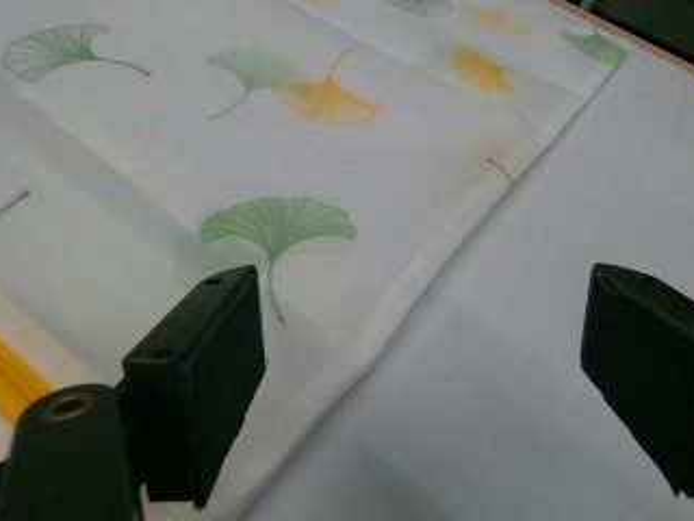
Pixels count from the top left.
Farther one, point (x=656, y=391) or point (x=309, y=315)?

point (x=309, y=315)

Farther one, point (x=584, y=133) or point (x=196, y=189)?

point (x=584, y=133)

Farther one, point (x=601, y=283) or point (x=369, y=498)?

point (x=369, y=498)

